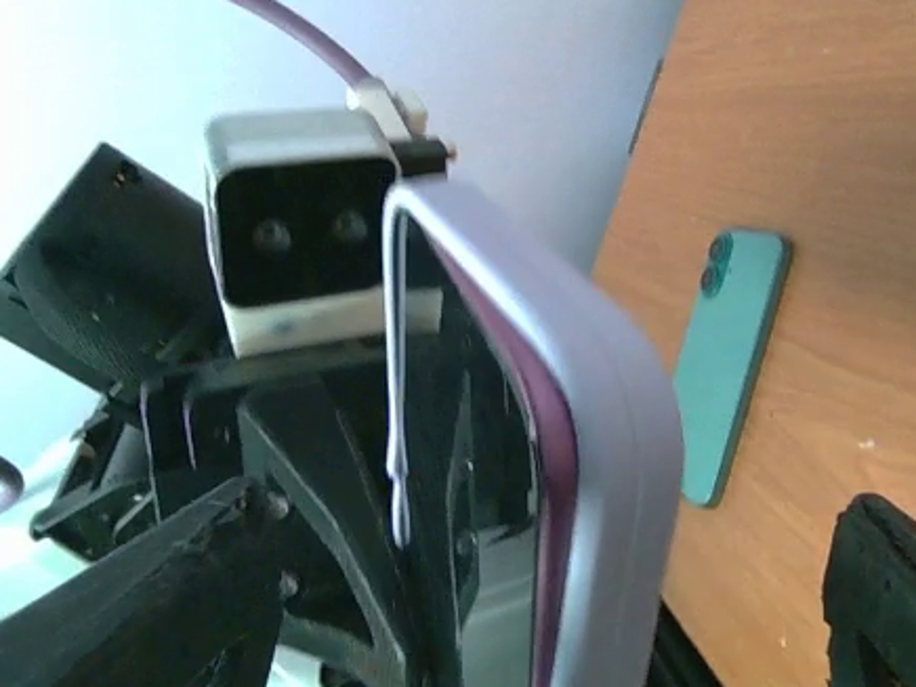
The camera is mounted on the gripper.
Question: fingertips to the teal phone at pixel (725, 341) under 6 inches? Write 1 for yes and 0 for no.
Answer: 0

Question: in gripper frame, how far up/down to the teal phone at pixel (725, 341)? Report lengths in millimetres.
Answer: 179 millimetres down

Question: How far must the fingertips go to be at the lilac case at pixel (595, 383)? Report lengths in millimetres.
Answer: About 27 millimetres

